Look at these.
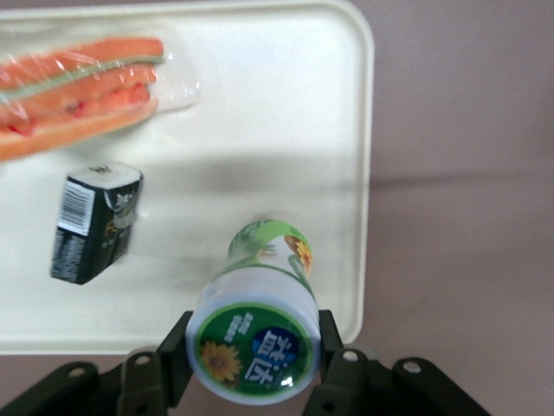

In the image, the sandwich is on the left.
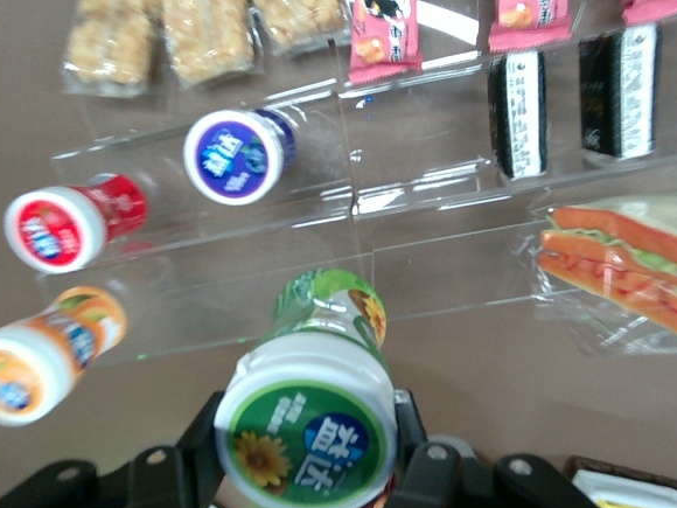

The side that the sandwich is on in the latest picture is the right.
